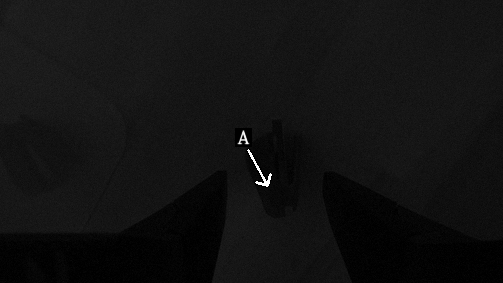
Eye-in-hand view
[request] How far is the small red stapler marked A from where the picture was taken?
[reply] 11.9 centimeters
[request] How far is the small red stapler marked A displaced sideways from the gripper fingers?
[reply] left by 0.3 centimeters
